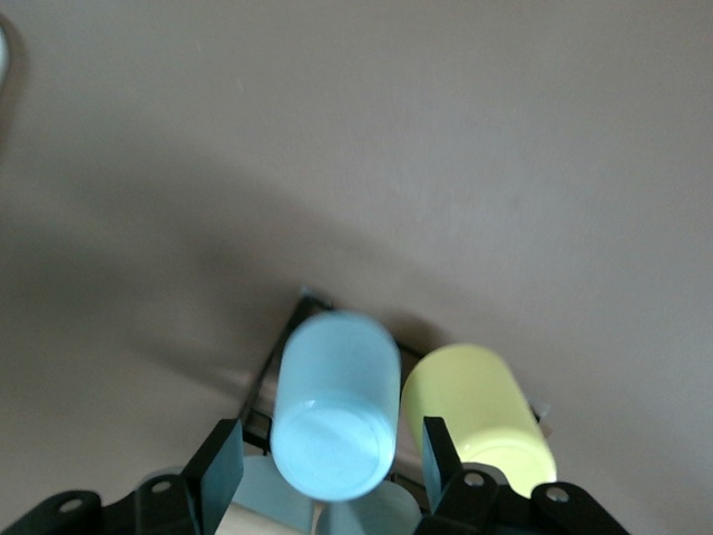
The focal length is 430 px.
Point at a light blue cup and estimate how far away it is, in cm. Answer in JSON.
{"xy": [332, 439], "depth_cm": 19.7}
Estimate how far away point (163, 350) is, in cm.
34.8
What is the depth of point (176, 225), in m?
0.33
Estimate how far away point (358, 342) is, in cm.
24.1
